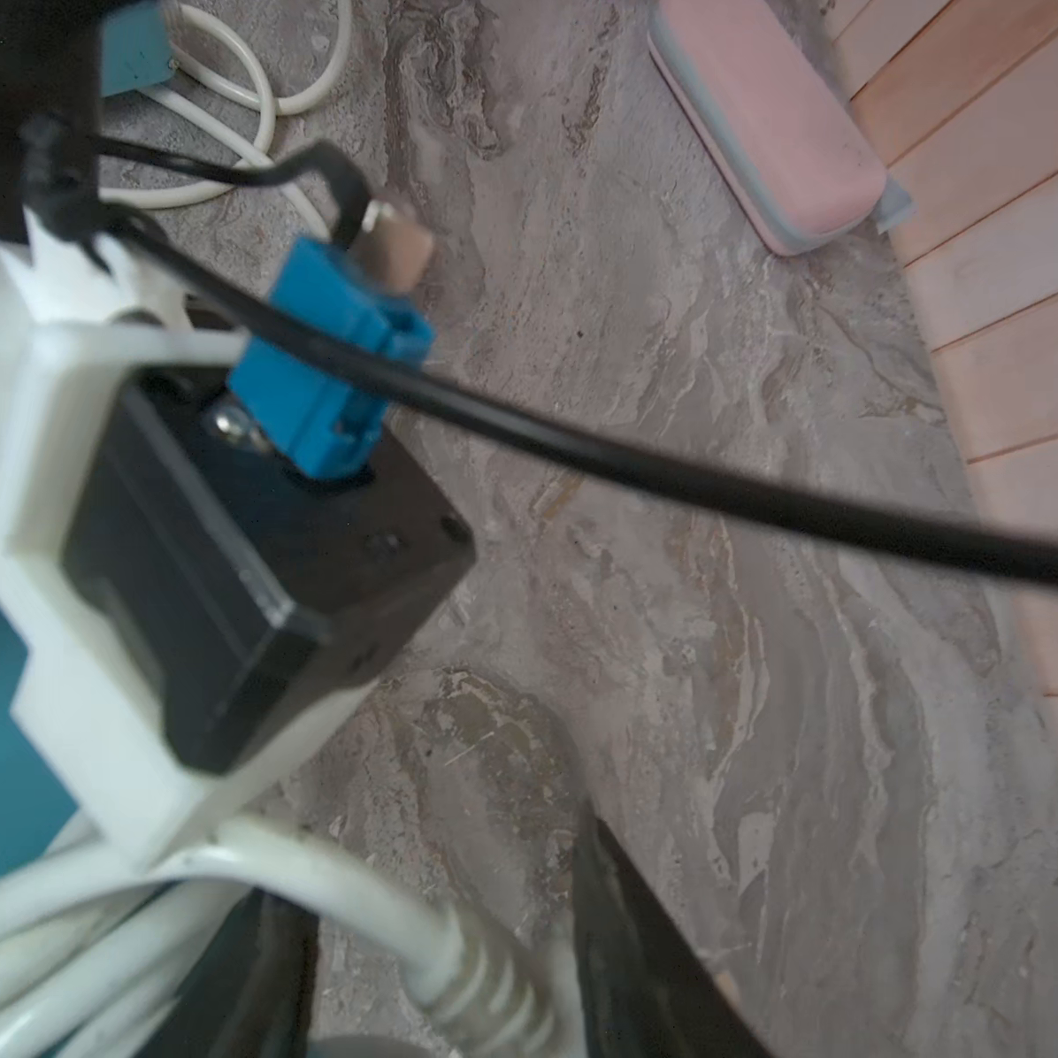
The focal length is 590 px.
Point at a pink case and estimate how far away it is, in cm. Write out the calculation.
Location: (785, 141)
Endpoints: (706, 146), (815, 71)
Size in the image = sqrt((815 - 706)^2 + (146 - 71)^2) = 132 px
Real size ≈ 7.9 cm
Distance = focal length * real size / size in the image = 590 * 7.9 / 132 = 35.3 cm
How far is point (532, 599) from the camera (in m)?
0.288
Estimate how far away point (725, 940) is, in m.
0.276
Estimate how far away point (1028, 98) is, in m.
0.361
